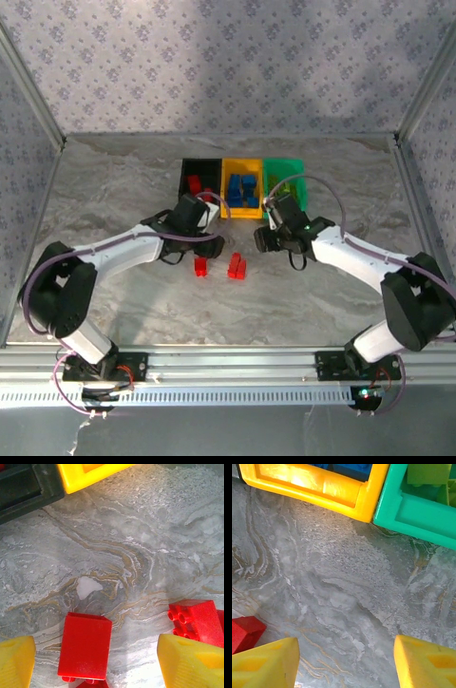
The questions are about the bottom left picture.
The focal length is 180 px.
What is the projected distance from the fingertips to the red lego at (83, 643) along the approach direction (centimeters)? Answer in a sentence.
The approach-axis offset between the TCP and the red lego at (83, 643) is 2.0 centimeters.
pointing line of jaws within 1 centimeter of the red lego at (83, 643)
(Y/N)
N
